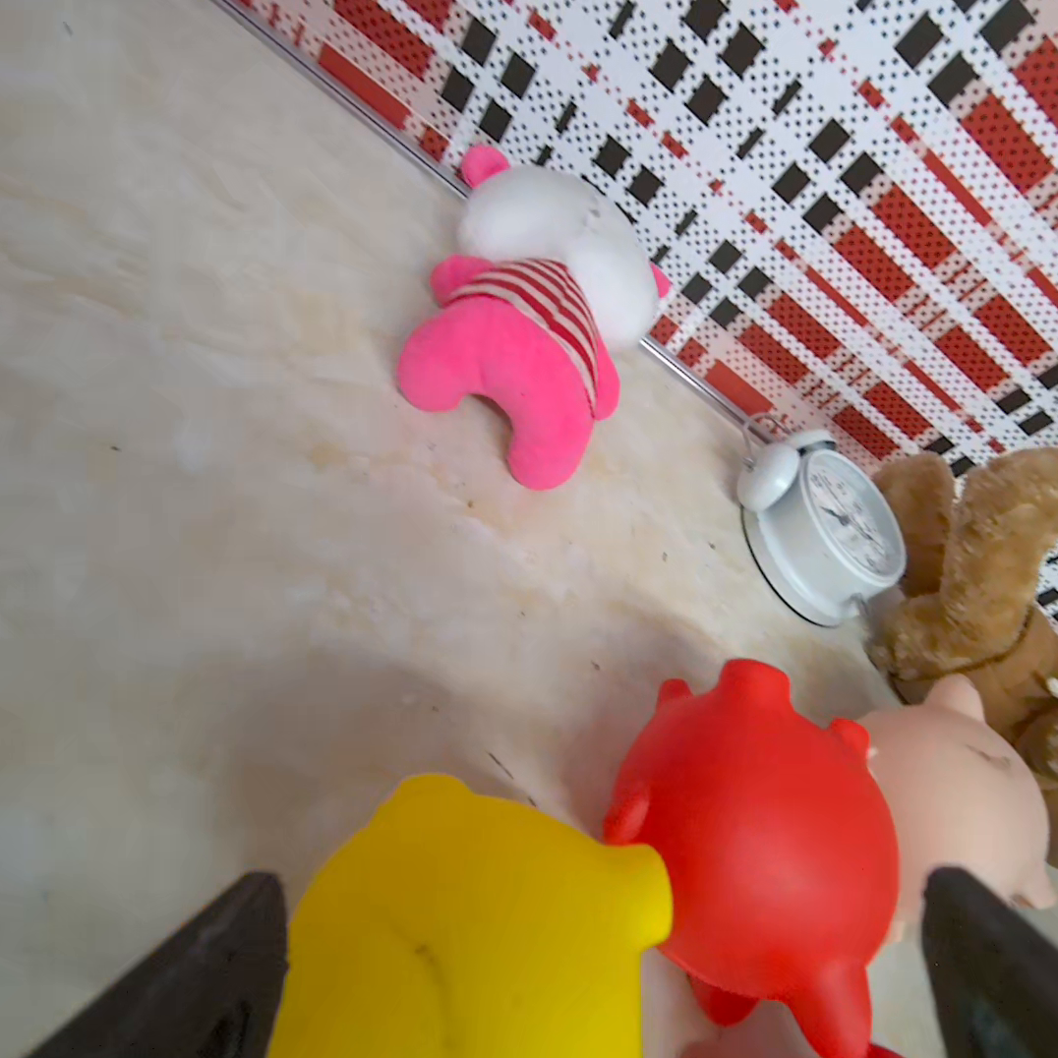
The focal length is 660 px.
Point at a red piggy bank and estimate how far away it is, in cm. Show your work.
Location: (750, 793)
Edge pixels: (604, 824), (897, 885)
Size in pixels = sqrt((897 - 604)**2 + (885 - 824)**2) = 299 px
Physical size ~ 11.1 cm
Depth = focal length * physical size / size in pixels = 660 * 11.1 / 299 = 24.5 cm
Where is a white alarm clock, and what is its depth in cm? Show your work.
Location: (816, 514)
Edge pixels: (759, 452), (870, 597)
Size in pixels = sqrt((870 - 759)**2 + (597 - 452)**2) = 183 px
Physical size ~ 11.7 cm
Depth = focal length * physical size / size in pixels = 660 * 11.7 / 183 = 42.2 cm
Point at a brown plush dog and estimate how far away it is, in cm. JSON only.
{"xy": [967, 624], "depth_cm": 43.1}
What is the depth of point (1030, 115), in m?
0.412
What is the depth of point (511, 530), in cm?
34.8
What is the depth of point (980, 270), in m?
0.486
